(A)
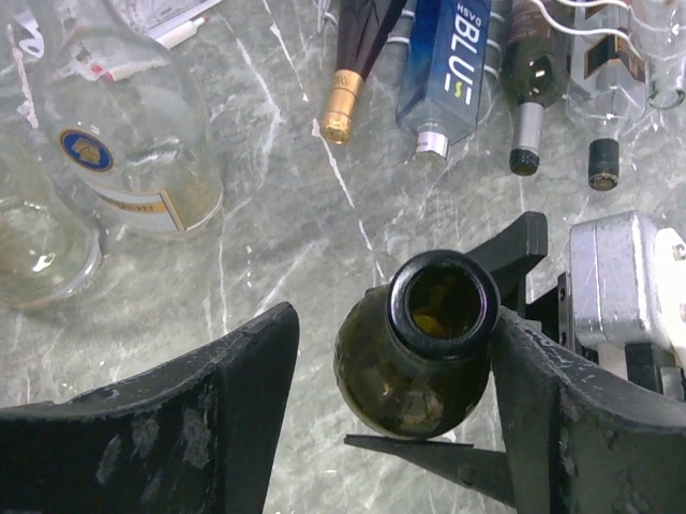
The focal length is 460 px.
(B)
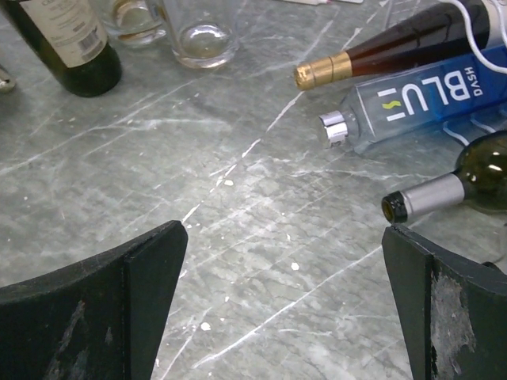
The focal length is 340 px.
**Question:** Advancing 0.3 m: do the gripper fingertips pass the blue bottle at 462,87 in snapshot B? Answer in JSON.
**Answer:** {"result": true}

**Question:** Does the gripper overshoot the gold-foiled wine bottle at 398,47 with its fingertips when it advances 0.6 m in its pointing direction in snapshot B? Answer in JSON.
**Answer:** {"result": true}

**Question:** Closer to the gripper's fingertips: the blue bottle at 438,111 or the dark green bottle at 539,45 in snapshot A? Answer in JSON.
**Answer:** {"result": "blue bottle"}

